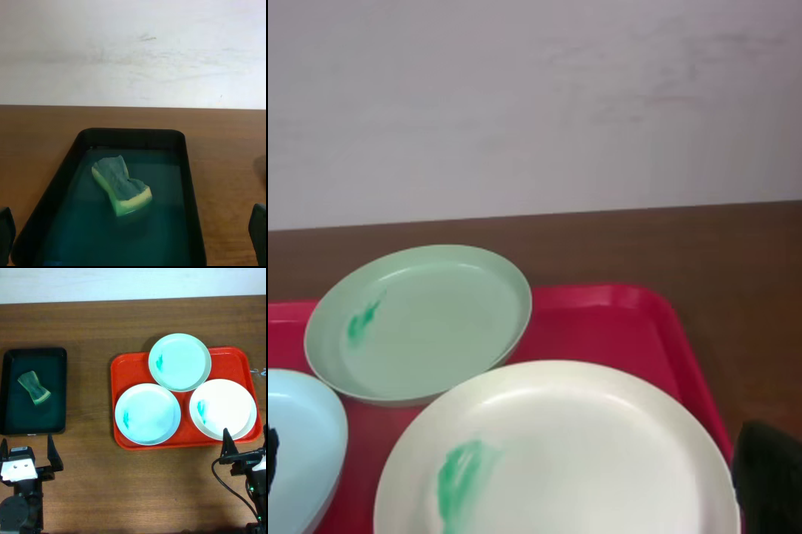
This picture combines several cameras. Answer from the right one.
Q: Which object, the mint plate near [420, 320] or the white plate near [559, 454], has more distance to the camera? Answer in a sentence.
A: Comparing the mint plate near [420, 320] with the white plate near [559, 454], the object at greater depth is the mint plate.
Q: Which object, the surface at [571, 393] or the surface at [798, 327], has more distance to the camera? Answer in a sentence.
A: Comparing the surface at [571, 393] with the surface at [798, 327], the object at greater depth is the surface at [798, 327].
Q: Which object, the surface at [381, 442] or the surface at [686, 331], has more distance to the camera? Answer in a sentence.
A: Comparing the surface at [381, 442] with the surface at [686, 331], the object at greater depth is the surface at [686, 331].
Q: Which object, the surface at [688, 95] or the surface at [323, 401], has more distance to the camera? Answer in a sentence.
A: Comparing the surface at [688, 95] with the surface at [323, 401], the object at greater depth is the surface at [688, 95].
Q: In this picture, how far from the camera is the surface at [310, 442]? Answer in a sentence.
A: The range from the camera to the surface at [310, 442] is 11.9 inches.
